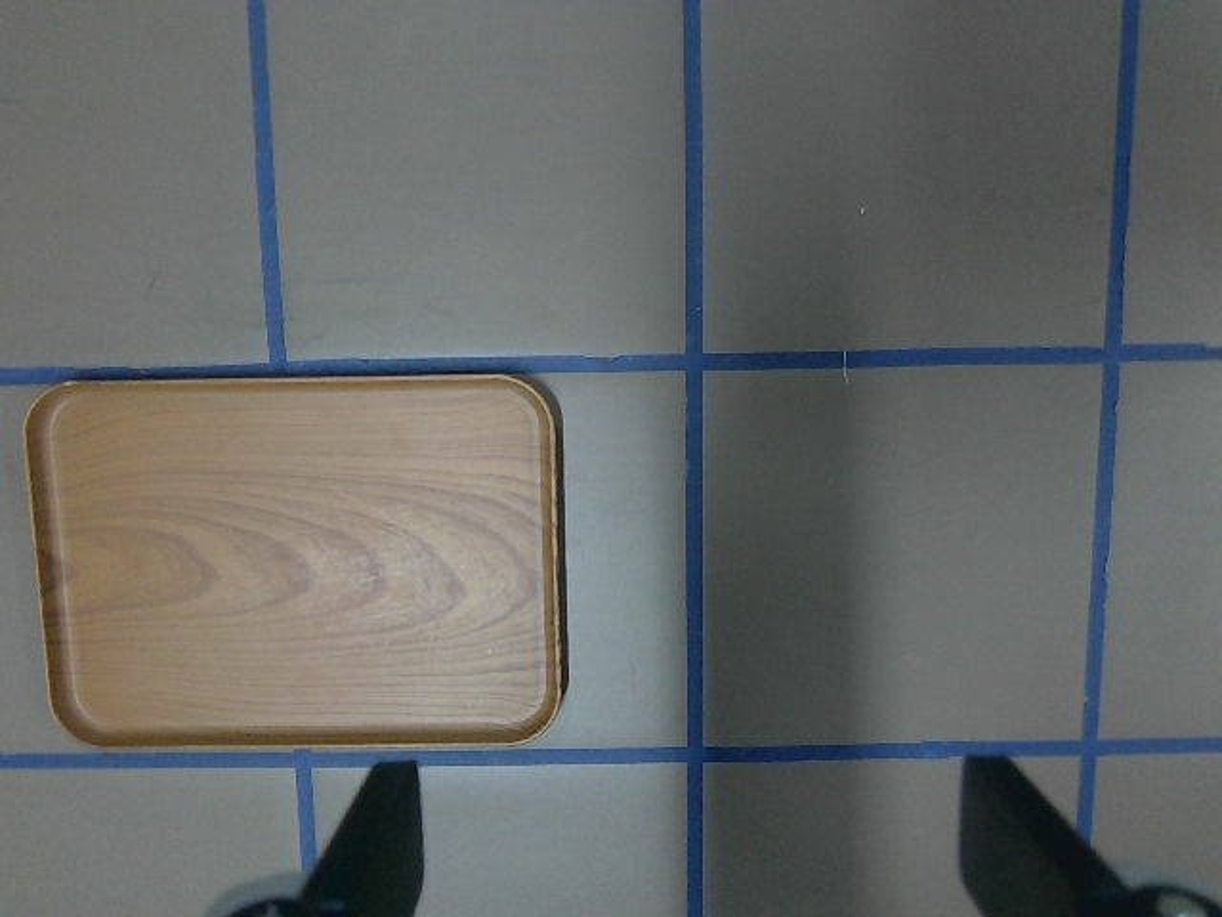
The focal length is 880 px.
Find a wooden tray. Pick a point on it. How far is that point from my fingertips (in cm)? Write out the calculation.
Where the fingertips would meet: pixel (684, 778), depth ≈ 16.0 cm
Wooden tray: pixel (287, 562), depth ≈ 52.8 cm
Forward = object depth - fingertip depth = 52.8 - 16.0 = 36.8 cm
Right of the fingertips ≈ -21.0 cm
Down from the fingertips ≈ 0.5 cm
Distance = √(forward² + right² + down²) = √(36.8² + (-21.0)² + 0.5²) = 42.4 cm
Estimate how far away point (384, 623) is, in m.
0.53
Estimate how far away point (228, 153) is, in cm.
50.0
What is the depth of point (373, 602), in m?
0.53
